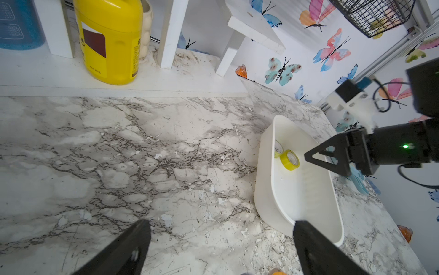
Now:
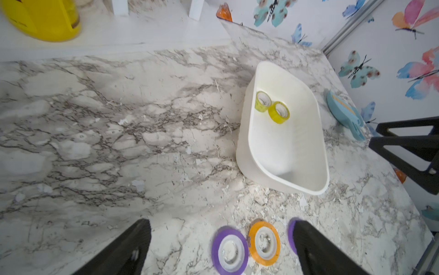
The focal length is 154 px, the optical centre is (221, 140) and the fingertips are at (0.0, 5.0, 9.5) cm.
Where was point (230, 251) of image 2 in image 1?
out of view
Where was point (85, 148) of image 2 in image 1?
[124, 178]
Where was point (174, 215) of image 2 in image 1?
[197, 256]
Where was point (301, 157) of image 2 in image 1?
[312, 205]
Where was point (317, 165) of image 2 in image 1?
[330, 214]
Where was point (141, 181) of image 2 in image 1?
[169, 216]
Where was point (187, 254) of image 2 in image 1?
out of view
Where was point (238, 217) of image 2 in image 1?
[257, 265]
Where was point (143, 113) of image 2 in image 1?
[175, 149]
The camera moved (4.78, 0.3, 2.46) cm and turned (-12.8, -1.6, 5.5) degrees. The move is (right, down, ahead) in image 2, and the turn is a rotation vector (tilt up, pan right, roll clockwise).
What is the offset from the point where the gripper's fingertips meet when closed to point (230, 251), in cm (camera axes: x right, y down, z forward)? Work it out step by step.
Same point in image 1: out of view, so can't triangulate
Depth by eye ≈ 21.3 cm
Right of the camera ≈ 1.2 cm
Down from the camera ≈ 14.4 cm
Offset = (right, down, depth) - fingertips = (1.2, 14.4, 21.3) - (0.0, 5.0, 9.5) = (1.2, 9.4, 11.8) cm
Between the fingers? no
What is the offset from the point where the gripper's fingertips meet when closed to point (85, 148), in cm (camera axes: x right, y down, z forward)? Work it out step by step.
Same point in image 1: (124, 178)
Lens distortion: small
Without the rotation = (124, 178) rotated by (12.8, 1.6, -5.5) degrees = (135, 151)
Disparity in x = 135 - 85 = 50 px
Pixels from centre = 135 - 221 = -86 px
Depth = (focal length × move right - pixels from centre × move ahead) / disparity = (154 × 4.78 - (-86) × 2.46) / 50 = (736.12 - (-211.56)) / 50 = 947.68 / 50 = 19.0 cm
Right of the camera = (x - centre x) × depth / focal length = (85 - 221) × 19.0 / 154 = -16.8 cm
Down from the camera = (y - centre y) × depth / focal length = (148 - 140) × 19.0 / 154 = 1.0 cm
Offset = (right, down, depth) - fingertips = (-16.8, 1.0, 19.0) - (0.0, 5.0, 9.5) = (-16.8, -4.0, 9.5) cm
Between the fingers? no
